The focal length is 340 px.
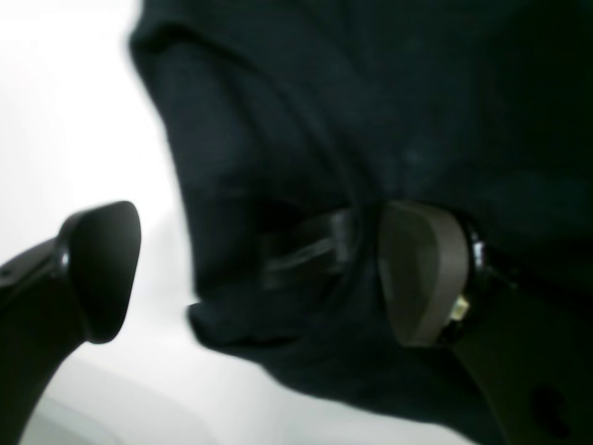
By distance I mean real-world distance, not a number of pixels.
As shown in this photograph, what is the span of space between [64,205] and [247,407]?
0.658ft

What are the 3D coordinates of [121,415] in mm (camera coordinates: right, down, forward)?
(-190, 209, 343)

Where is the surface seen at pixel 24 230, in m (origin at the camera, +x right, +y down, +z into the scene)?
(-0.219, 0.007, 0.248)

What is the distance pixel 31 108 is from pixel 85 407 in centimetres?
34.1

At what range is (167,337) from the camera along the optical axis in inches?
9.78

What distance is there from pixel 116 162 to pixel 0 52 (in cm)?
8.2

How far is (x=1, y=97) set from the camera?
17.9 centimetres

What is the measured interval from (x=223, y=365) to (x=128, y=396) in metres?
0.17

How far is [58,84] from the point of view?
0.519 feet

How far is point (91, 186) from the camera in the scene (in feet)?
0.63

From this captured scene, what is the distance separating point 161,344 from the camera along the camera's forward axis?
258mm

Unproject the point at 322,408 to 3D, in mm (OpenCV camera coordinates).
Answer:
(16, 120, 218)

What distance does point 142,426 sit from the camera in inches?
13.40

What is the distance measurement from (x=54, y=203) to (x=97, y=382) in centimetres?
22.2

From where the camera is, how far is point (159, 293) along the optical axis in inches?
8.69

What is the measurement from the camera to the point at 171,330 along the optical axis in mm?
240

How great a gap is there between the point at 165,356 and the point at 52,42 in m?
0.23

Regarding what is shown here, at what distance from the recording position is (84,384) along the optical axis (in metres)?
0.34
